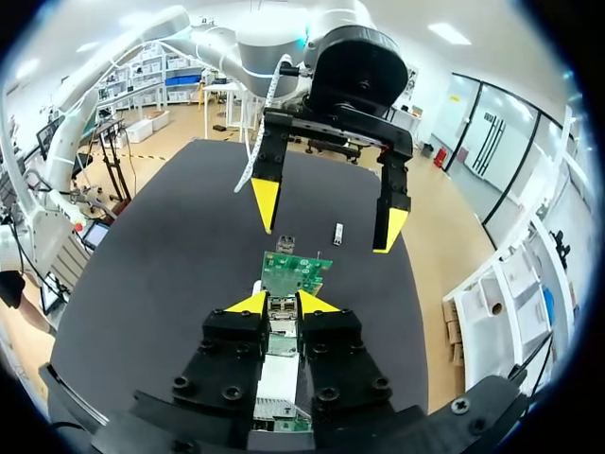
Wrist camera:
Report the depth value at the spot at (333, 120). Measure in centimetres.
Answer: The depth is 15.0 centimetres.
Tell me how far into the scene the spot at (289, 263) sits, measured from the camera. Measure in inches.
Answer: Somewhere near 7.6 inches.
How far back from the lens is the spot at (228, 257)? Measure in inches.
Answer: Somewhere near 13.2 inches.
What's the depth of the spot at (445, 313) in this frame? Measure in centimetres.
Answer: Somewhere near 104.0 centimetres.
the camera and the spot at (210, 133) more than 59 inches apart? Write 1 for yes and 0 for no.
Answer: 1
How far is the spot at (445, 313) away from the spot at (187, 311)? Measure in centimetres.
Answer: Straight line: 165.5 centimetres.
